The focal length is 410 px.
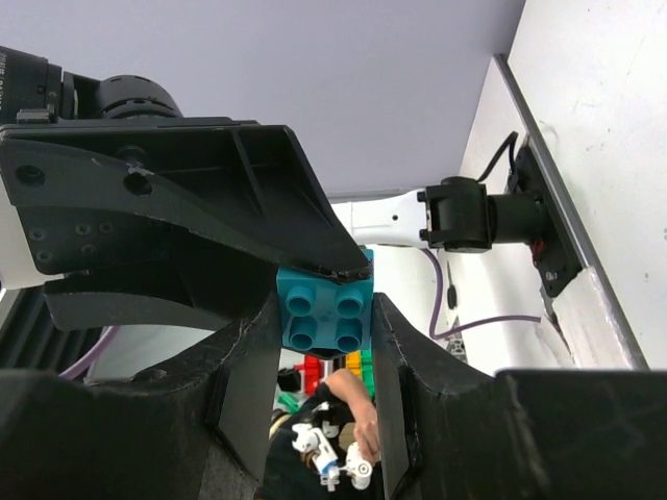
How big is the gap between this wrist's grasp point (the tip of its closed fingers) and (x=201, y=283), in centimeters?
5.6

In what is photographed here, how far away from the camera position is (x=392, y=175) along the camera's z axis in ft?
2.84

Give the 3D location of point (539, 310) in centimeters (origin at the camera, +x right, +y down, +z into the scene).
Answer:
(26.4, 8.4, 54.4)

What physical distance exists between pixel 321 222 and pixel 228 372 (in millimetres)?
75

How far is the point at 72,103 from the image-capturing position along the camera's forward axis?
0.21m

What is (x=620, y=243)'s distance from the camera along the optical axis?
0.37m

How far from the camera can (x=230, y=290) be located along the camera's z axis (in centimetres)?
16.9

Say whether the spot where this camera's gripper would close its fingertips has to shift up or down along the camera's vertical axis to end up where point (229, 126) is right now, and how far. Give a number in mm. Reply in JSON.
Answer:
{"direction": "up", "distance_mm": 66}

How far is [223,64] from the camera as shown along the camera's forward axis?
65.0cm

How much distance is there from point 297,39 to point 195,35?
0.504ft

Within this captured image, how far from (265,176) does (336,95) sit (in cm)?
58.6

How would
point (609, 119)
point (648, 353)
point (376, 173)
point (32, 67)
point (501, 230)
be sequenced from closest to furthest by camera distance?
point (32, 67)
point (648, 353)
point (609, 119)
point (501, 230)
point (376, 173)

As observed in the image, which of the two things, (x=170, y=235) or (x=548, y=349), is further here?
(x=548, y=349)

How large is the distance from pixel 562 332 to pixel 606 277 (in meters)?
0.10

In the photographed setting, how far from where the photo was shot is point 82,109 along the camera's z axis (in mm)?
220

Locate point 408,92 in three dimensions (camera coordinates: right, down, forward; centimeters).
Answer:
(11.4, -26.7, 69.9)

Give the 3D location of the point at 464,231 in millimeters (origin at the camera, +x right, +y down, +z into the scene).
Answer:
(140, -18, 468)

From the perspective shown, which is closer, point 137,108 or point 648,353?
point 137,108

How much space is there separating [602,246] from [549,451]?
0.44 meters

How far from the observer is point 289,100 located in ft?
2.33

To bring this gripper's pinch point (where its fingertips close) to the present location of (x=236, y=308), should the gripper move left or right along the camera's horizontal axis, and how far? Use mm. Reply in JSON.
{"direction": "left", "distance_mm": 36}

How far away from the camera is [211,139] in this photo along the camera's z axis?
15.6 centimetres

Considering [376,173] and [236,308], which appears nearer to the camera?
[236,308]

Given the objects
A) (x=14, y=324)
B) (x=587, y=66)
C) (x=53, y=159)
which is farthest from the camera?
(x=14, y=324)

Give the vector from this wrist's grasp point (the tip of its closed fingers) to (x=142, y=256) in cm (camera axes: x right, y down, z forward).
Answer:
(-8.2, -1.5, 2.8)

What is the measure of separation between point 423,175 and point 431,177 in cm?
1.9

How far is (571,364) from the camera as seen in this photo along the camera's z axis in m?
0.46
